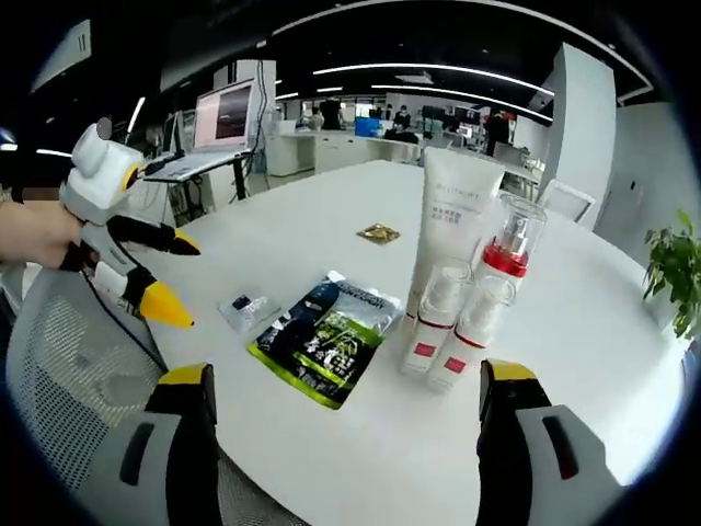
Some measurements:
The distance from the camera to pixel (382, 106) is 4.66 metres.
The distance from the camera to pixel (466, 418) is 0.16 metres.
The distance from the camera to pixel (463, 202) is 0.15 metres.
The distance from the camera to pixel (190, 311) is 0.26 metres.
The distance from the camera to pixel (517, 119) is 3.50 metres.
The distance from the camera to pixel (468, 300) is 0.13 metres.
